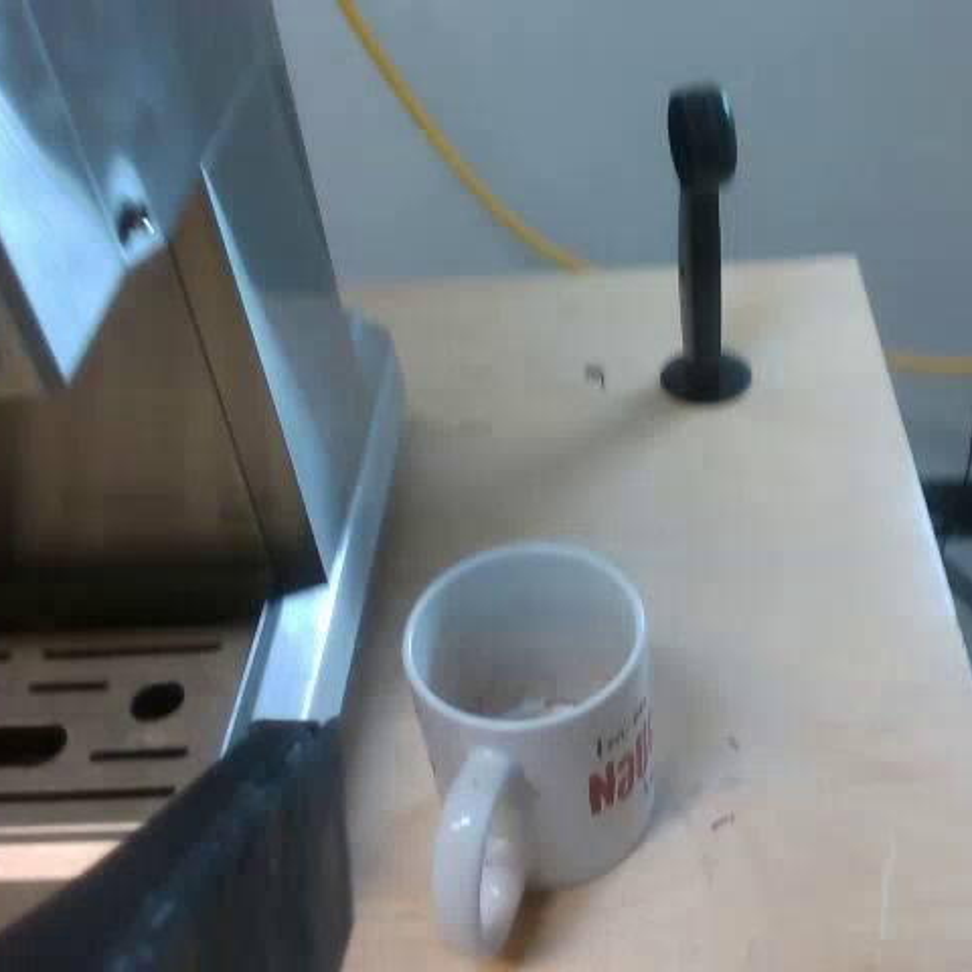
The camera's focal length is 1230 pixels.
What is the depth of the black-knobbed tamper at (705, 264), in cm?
64.8
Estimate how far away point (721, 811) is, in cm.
47.1
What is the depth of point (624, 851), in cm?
45.4
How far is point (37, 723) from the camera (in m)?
0.444
